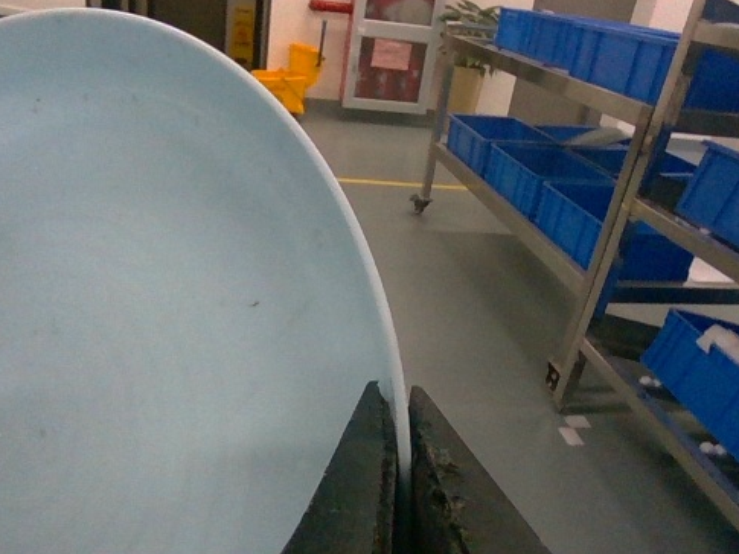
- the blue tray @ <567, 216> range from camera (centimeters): 197.4
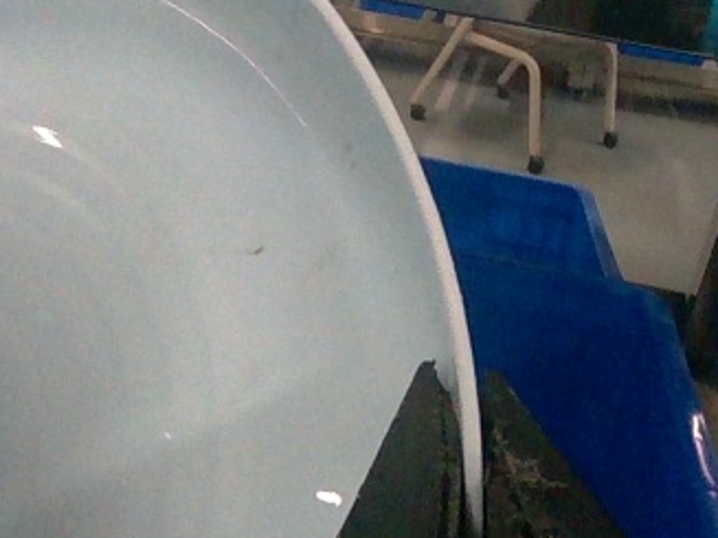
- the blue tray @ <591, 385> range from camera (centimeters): 61.7
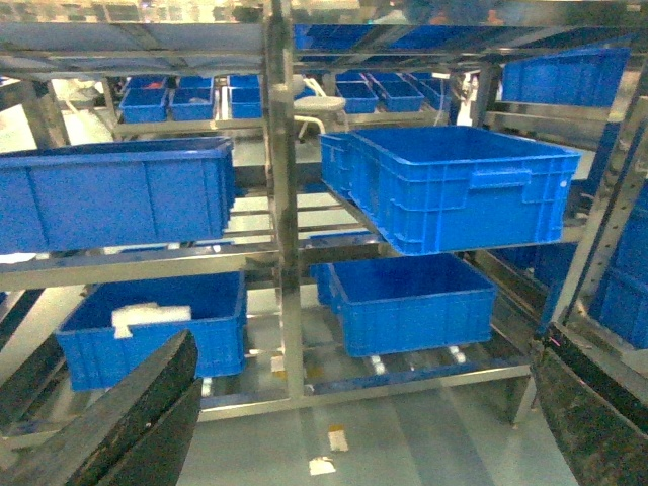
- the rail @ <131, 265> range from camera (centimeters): 72.8
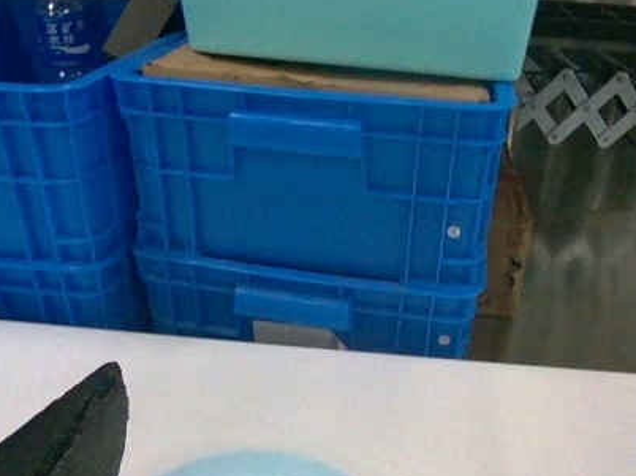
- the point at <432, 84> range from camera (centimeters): 53.2
